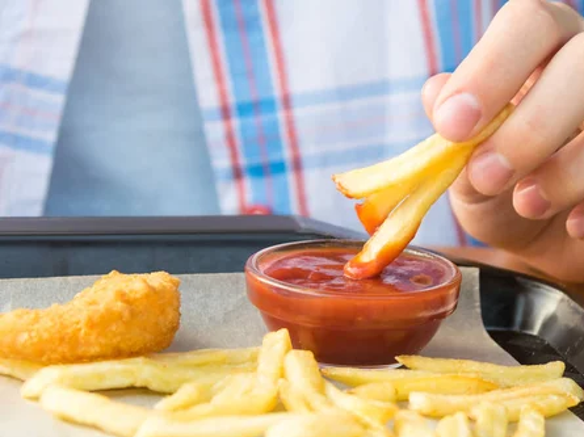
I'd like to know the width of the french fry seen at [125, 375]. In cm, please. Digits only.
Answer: 0.8
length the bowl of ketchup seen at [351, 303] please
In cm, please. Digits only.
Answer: 6.8
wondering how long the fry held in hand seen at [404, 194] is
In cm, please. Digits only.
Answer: 7.7
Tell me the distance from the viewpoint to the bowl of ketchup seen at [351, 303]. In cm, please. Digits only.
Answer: 45.5
